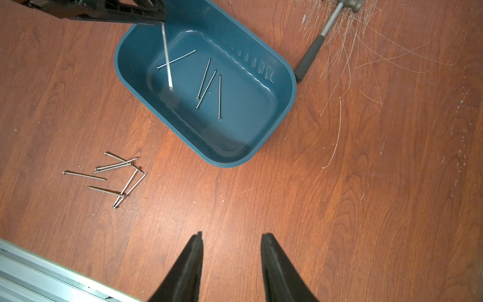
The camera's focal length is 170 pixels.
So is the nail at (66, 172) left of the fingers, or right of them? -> left
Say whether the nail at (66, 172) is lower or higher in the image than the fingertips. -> higher
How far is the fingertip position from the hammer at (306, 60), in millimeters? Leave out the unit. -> 284
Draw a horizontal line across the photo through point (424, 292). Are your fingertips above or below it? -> above
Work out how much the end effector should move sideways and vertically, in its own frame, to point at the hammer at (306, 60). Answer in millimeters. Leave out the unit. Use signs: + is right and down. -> (113, -86)
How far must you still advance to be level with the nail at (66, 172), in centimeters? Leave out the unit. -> 17.2
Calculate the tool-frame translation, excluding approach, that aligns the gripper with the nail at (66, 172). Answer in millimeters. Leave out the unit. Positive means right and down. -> (-285, 70)
